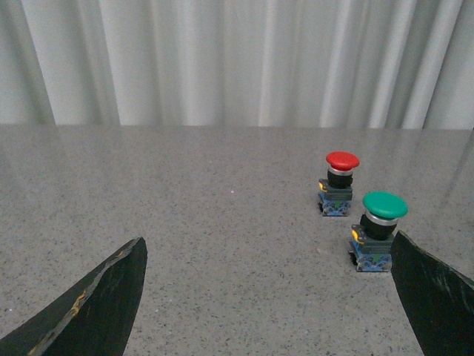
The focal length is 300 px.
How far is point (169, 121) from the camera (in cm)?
68.1
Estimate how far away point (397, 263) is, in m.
0.096
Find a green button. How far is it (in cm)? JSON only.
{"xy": [384, 204], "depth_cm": 26.6}
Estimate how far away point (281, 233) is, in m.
0.343
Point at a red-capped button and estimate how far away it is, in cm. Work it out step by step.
Pixel: (341, 161)
Opposite edges: (326, 161), (358, 161)
Span in the image = 358 - 326 = 32 px
Real span: about 3.6 cm
Depth = focal length * real span / span in the image = 300 * 3.6 / 32 = 33.8 cm
